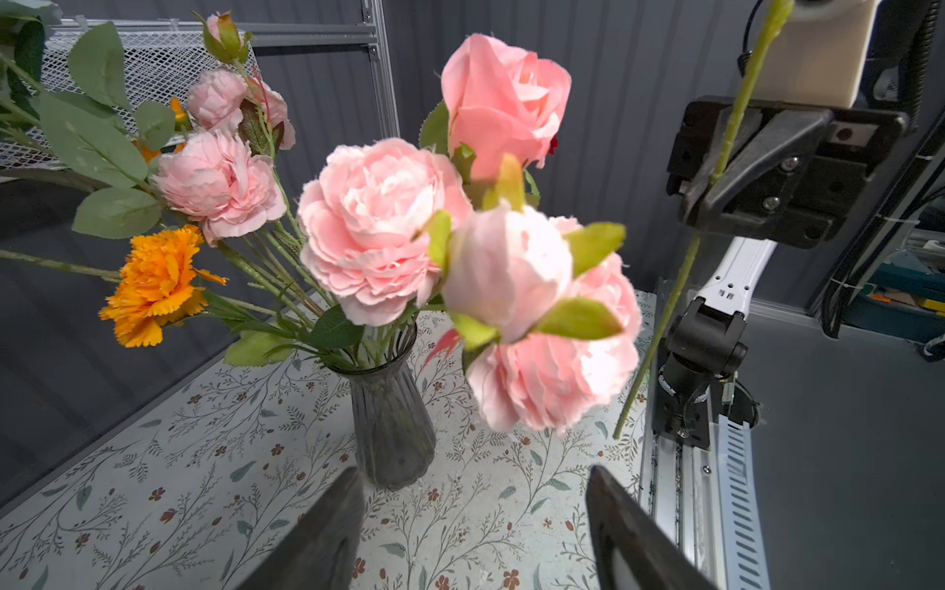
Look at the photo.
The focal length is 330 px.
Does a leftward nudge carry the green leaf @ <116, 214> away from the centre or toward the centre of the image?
away from the centre
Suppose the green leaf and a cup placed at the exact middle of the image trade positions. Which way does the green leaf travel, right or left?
right
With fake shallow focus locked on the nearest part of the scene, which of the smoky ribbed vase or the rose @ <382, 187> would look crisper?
the rose
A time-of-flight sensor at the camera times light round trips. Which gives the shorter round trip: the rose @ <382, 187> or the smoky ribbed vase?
the rose
